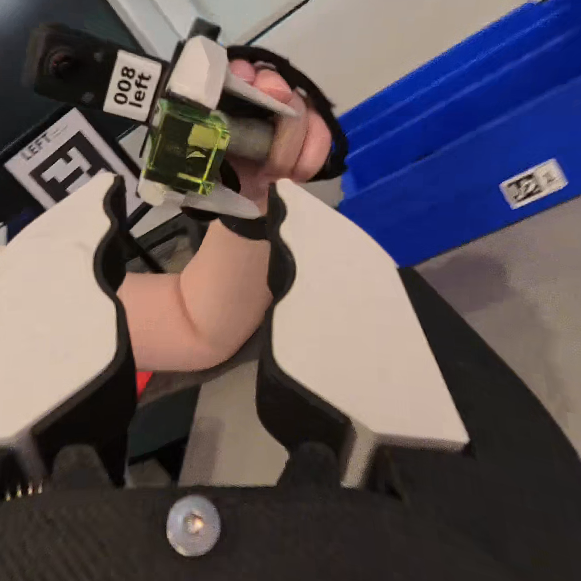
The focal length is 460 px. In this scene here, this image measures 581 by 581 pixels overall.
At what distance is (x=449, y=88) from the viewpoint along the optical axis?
543 millimetres

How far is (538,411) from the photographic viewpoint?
79 millimetres

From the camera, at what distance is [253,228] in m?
0.305

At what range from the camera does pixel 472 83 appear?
539 mm

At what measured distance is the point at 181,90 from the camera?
0.503ft

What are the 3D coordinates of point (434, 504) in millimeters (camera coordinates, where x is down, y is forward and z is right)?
(24, 66, 16)

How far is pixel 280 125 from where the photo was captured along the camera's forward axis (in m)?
0.245

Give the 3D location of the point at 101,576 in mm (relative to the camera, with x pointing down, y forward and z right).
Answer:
(28, 50, -20)

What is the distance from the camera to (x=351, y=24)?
2518 millimetres

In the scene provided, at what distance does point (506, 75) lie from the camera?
529 mm

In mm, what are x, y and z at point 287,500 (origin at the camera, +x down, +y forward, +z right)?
(23, 59, -1)

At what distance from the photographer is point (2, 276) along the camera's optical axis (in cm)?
8.2
